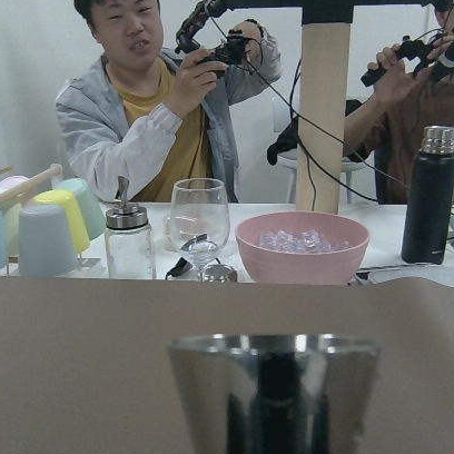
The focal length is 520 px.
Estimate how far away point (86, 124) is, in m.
1.263
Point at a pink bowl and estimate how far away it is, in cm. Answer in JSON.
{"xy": [334, 267], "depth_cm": 68.1}
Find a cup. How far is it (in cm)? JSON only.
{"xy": [48, 255], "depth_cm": 65.2}
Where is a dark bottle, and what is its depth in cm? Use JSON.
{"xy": [436, 164], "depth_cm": 80.8}
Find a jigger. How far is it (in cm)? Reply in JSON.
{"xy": [275, 403], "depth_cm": 14.1}
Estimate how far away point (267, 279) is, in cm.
70.8
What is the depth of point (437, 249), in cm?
85.7
